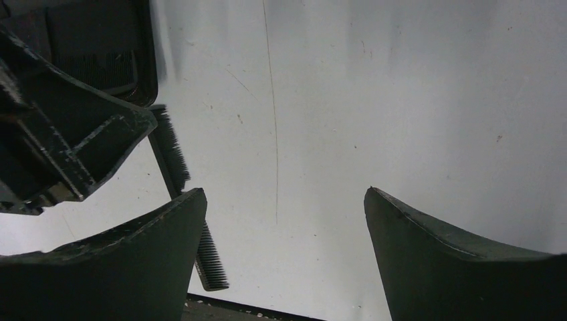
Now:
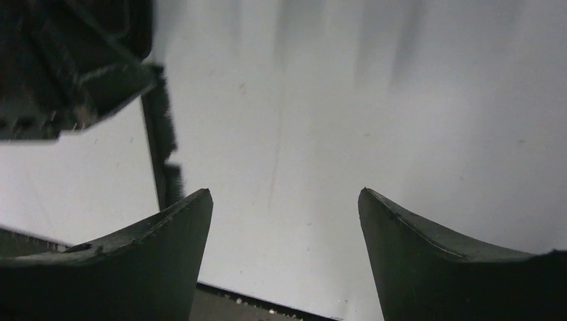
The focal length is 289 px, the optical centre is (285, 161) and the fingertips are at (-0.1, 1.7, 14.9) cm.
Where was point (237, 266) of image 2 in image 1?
[254, 282]
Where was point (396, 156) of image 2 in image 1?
[387, 162]
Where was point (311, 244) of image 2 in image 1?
[320, 254]
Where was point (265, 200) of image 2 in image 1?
[272, 217]
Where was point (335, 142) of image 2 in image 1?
[329, 154]
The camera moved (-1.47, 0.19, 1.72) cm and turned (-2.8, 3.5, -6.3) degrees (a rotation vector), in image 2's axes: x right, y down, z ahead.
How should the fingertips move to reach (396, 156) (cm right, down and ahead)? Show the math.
Same point in image 1: (387, 162)
Lens distortion: small
With the camera's turn undone = (387, 162) rotated by (2.8, -3.5, 6.3) degrees = (368, 158)
Parallax in x = 368 − 396 = -28 px
Pixels from centre = 368 − 285 = 83 px
Depth = (focal length × move right − pixels from centre × move ahead) / parallax = (289 × (-1.47) − 83 × 1.72) / (-28) = (-424.83 − 142.76) / (-28) = -567.59 / (-28) = 20.3 cm
Right of the camera = (x − centre x) × depth / focal length = (396 − 285) × 20.3 / 289 = 7.8 cm
Down from the camera = (y − centre y) × depth / focal length = (156 − 161) × 20.3 / 289 = -0.4 cm
From the fingertips = (right, down, depth) − fingertips = (7.8, -0.4, 20.3) − (-0.1, 1.7, 14.9) = (7.9, -2.1, 5.4) cm
Is that point where the fingertips would close? no
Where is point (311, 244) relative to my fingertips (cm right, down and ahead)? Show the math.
Same point in image 1: (320, 254)
Lens distortion: small
With the camera's turn undone = (320, 254) rotated by (2.8, -3.5, 6.3) degrees = (292, 241)
Parallax in x = 292 − 311 = -19 px
Pixels from centre = 292 − 285 = 7 px
Depth = (focal length × move right − pixels from centre × move ahead) / parallax = (289 × (-1.47) − 7 × 1.72) / (-19) = (-424.83 − 12.04) / (-19) = -436.87 / (-19) = 23.0 cm
Right of the camera = (x − centre x) × depth / focal length = (311 − 285) × 23.0 / 289 = 2.1 cm
Down from the camera = (y − centre y) × depth / focal length = (244 − 161) × 23.0 / 289 = 6.6 cm
From the fingertips = (right, down, depth) − fingertips = (2.1, 6.6, 23.0) − (-0.1, 1.7, 14.9) = (2.2, 4.9, 8.1) cm
Is that point where the fingertips would close? no
